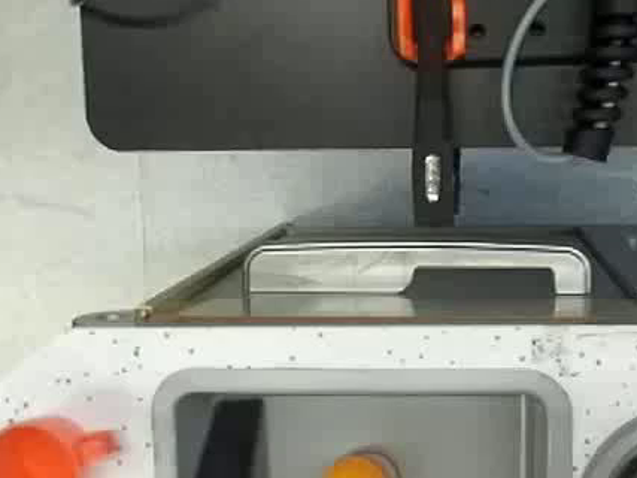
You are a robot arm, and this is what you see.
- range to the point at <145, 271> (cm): 128.6
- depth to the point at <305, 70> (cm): 50.6
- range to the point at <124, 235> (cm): 128.5
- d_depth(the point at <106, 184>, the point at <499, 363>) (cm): 64.0
